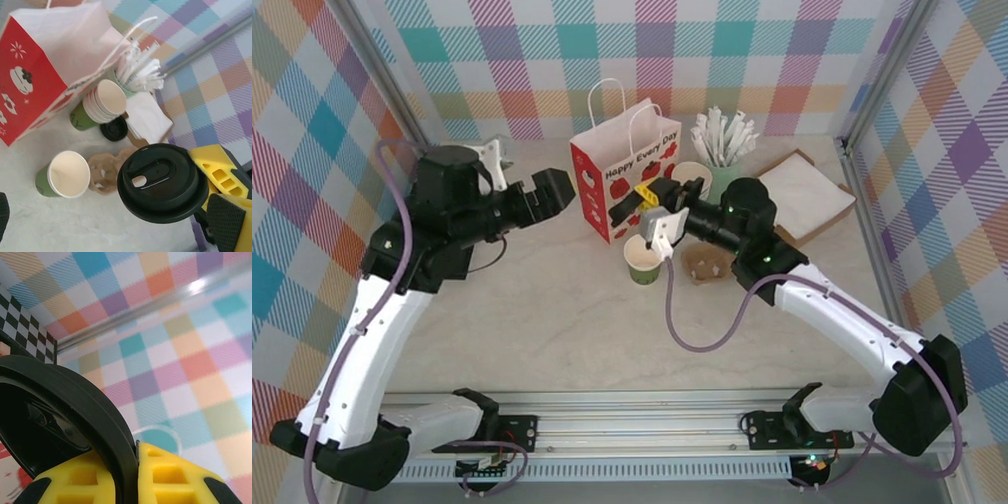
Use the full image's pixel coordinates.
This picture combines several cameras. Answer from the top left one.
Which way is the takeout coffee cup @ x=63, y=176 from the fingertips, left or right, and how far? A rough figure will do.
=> left by 99mm
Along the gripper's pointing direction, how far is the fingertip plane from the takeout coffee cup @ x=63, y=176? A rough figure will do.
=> 305mm
